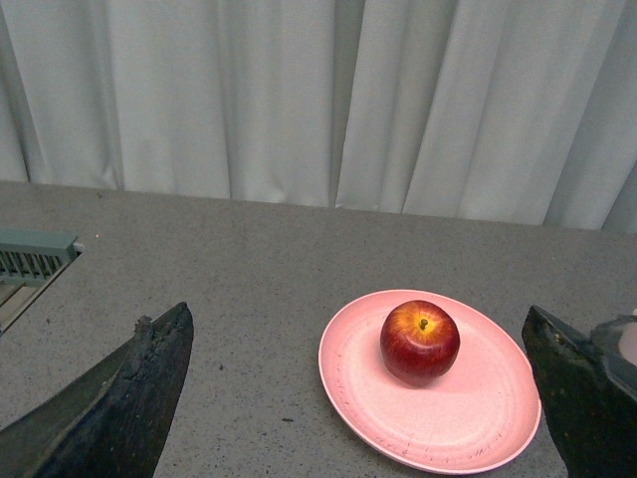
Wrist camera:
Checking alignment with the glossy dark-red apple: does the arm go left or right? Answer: right
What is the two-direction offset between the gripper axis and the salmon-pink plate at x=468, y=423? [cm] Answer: 13.5 cm right and 27.2 cm down
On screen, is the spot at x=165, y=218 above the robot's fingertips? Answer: yes
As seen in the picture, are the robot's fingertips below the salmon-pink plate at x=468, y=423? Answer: no
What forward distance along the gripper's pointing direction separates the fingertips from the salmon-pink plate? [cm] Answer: approx. 16.4 cm
